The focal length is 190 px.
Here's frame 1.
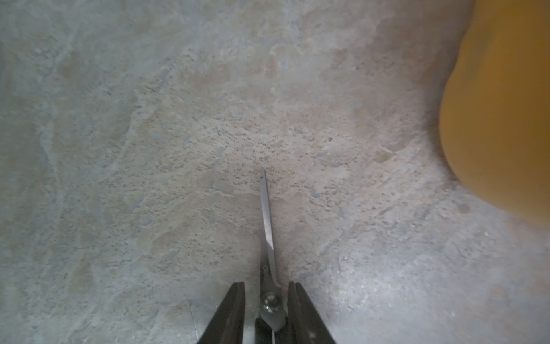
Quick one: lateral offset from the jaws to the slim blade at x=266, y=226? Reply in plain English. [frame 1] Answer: Approximately 0.002 m to the left.
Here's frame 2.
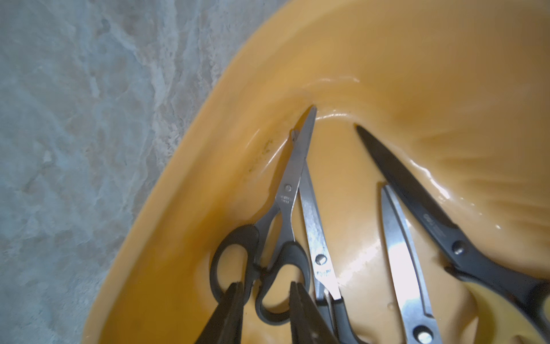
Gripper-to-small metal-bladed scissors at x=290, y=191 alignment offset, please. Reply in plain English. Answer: 0.011 m to the right and 0.032 m up, roughly.
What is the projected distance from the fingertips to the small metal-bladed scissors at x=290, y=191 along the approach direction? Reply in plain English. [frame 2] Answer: About 0.030 m, forward only.
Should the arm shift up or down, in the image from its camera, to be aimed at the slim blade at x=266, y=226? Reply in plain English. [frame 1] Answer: Up, as the camera sees it.
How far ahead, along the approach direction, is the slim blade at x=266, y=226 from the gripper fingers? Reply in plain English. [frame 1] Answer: Approx. 0.014 m.
